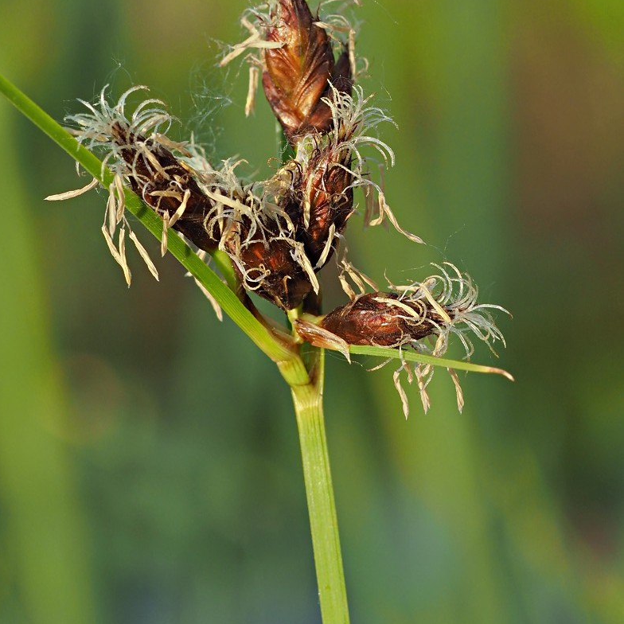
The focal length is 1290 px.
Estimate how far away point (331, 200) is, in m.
0.116
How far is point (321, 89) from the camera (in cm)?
12.0
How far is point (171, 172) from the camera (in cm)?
11.7
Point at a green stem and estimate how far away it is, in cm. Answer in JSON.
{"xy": [302, 383], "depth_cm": 11.9}
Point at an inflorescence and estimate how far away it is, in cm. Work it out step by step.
Location: (295, 194)
Edges: (221, 61), (460, 405)
Size in the image = sqrt((460 - 221)^2 + (405 - 61)^2) = 419 px
Real size: about 3.9 cm
Depth = focal length * real size / size in the image = 1290 * 3.9 / 419 = 12.0 cm
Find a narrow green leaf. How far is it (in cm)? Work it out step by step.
Location: (426, 360)
Edges: (349, 347), (513, 377)
Size in the image = sqrt((513 - 349)^2 + (377 - 347)^2) = 167 px
Real size: about 1.5 cm
Depth = focal length * real size / size in the image = 1290 * 1.5 / 167 = 11.6 cm
